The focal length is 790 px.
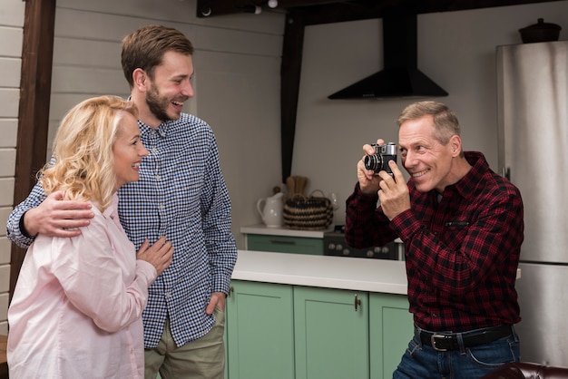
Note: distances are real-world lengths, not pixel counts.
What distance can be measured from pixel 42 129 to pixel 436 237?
92.6 inches

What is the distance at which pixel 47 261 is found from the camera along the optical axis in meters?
1.77

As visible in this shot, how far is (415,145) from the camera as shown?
2.31 meters

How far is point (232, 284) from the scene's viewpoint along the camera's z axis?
3688 millimetres

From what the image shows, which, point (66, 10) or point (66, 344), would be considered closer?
point (66, 344)

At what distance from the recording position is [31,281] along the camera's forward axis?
1.80m

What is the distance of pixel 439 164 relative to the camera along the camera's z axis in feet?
7.58

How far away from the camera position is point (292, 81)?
643cm

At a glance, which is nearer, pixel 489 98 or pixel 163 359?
pixel 163 359

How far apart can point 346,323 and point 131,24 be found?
264 centimetres

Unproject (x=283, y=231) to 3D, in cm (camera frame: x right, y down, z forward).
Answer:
(0, 31, 590)

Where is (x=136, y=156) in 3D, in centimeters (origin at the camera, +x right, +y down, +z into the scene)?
(-36, -8, 195)

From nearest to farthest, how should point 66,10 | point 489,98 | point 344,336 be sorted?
point 344,336, point 66,10, point 489,98

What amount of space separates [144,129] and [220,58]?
369 centimetres

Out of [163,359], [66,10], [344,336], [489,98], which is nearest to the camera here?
[163,359]

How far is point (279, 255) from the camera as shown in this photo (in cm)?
414

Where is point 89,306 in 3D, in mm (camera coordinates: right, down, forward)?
(-437, 262, 1777)

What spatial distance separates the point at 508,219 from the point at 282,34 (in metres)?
4.44

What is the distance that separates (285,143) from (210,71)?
40.6 inches

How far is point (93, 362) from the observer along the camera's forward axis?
1858mm

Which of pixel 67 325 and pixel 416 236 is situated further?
pixel 416 236

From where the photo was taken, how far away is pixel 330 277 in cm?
339

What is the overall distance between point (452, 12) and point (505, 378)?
4.14 meters
